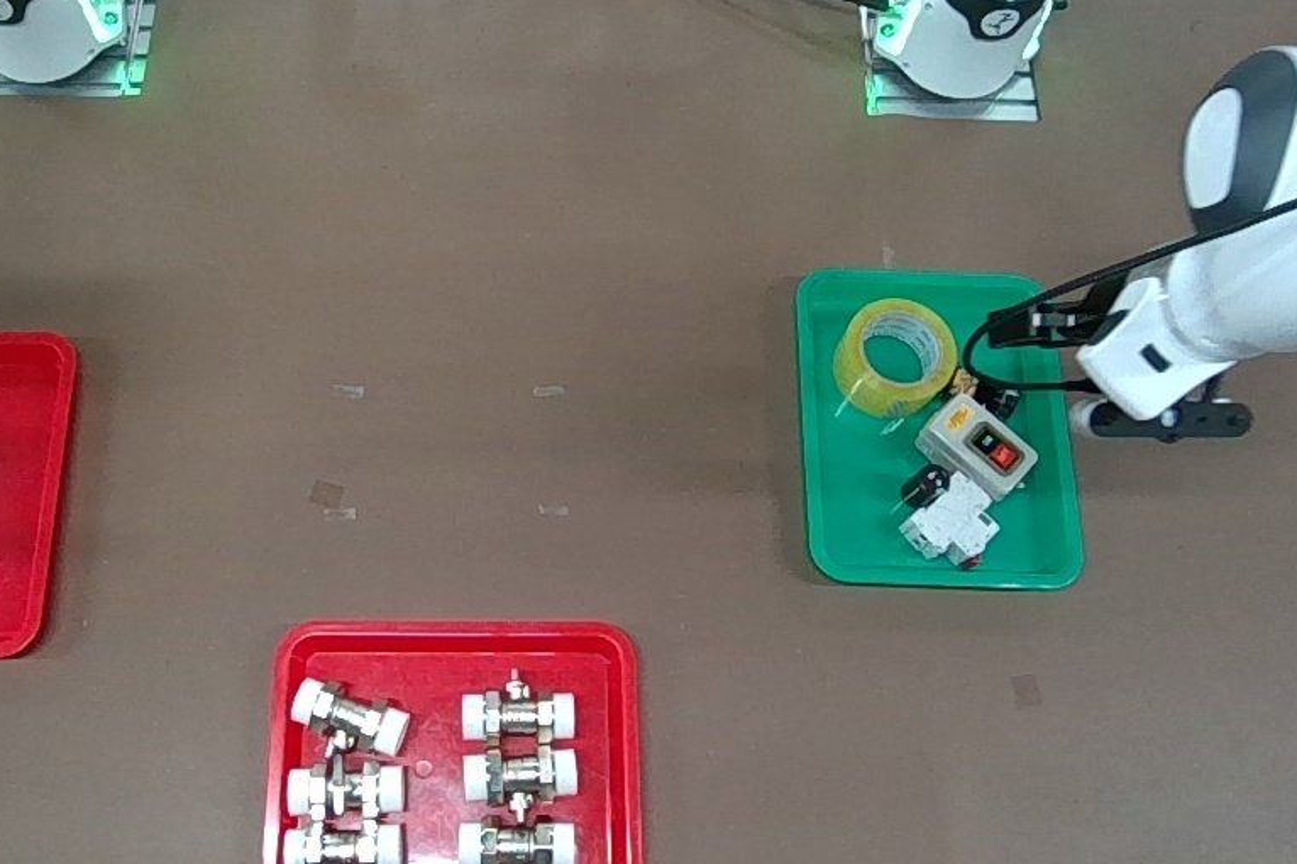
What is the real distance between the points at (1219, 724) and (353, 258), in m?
0.971
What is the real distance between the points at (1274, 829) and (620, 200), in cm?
87.4
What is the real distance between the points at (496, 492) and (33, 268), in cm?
56.4
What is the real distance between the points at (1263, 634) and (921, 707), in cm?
34.5
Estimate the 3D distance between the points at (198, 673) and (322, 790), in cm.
18.2
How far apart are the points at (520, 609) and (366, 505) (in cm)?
18.7
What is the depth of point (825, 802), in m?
1.016
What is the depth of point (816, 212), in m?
1.214
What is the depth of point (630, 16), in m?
1.286
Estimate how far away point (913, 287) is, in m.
1.157
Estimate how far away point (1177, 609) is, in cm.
107.5
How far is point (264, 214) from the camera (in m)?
1.216
